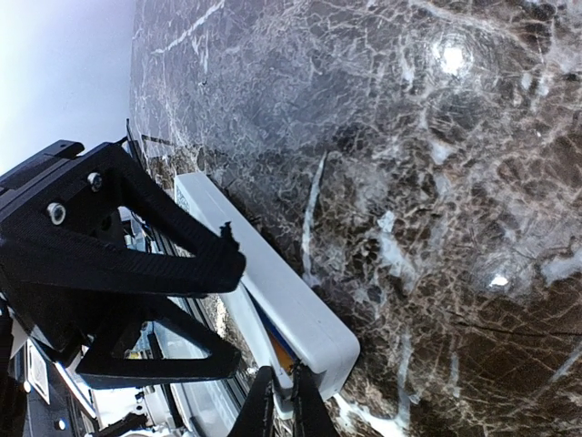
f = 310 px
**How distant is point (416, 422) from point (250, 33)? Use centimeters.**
17 cm

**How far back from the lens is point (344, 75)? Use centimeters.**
8 cm

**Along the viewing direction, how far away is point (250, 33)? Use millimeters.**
125 mm

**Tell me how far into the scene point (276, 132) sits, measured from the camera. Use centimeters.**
12 cm

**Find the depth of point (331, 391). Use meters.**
0.10 m

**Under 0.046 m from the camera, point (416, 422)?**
no

